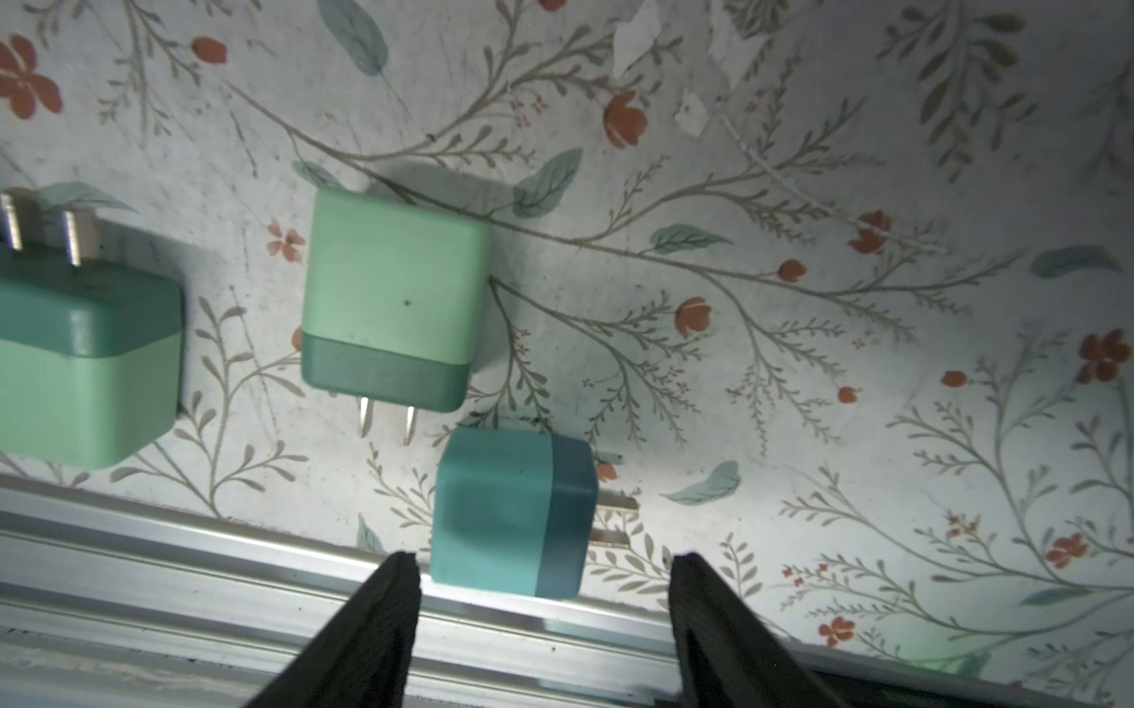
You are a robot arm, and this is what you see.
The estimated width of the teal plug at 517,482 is 44 mm.
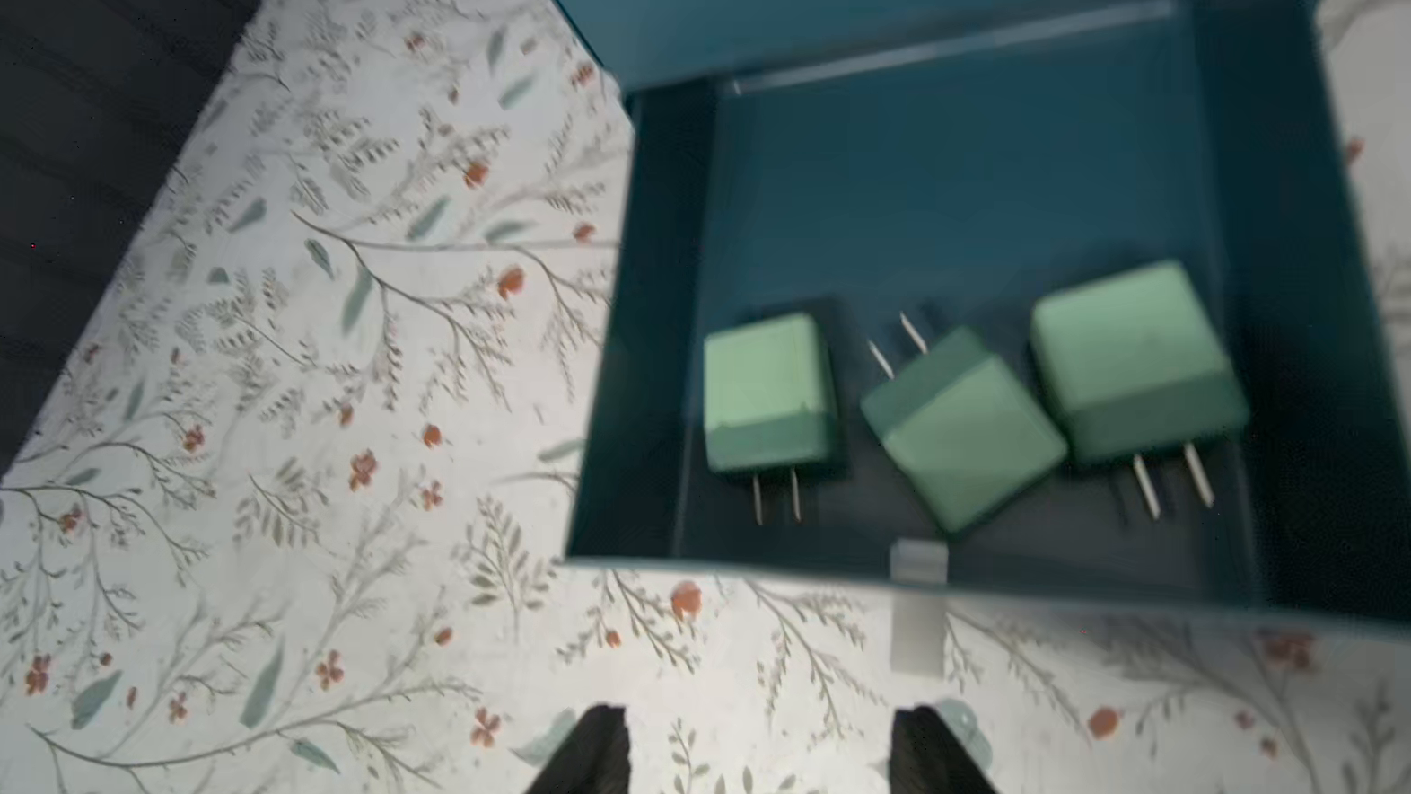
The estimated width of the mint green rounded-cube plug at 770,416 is 43 mm.
